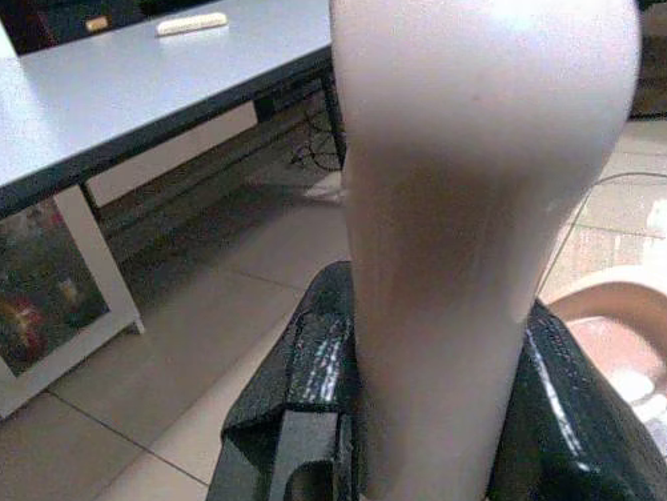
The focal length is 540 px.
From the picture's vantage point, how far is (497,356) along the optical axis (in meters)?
0.060

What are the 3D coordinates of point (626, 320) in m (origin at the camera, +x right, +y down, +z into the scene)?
(0.326, 0.078, 0.582)

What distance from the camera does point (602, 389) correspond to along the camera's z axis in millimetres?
64

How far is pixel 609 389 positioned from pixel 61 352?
132.4 cm

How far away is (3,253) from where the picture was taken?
3.609ft

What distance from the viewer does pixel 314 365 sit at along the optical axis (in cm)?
6.7

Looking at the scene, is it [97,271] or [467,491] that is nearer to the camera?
[467,491]

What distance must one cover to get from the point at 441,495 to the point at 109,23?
1367 mm

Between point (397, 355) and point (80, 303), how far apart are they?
130.7cm

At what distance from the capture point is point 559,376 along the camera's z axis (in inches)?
2.55

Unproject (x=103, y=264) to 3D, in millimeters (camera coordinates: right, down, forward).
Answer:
(-513, 31, 1253)

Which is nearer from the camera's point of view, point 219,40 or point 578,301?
point 578,301

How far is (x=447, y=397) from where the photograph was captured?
6.2cm

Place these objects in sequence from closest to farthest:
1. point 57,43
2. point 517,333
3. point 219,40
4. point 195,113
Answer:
1. point 517,333
2. point 195,113
3. point 219,40
4. point 57,43

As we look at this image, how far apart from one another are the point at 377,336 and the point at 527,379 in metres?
0.021

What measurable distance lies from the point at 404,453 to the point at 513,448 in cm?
1.4

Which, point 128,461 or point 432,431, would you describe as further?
point 128,461

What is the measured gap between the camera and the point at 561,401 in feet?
0.204

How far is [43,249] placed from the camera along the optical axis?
1.154 meters

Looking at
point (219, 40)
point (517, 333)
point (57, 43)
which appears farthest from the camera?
point (57, 43)

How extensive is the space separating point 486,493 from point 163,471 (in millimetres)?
1014

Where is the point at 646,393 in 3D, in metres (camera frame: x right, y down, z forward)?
(0.331, 0.152, 0.551)

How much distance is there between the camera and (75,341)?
4.055 ft
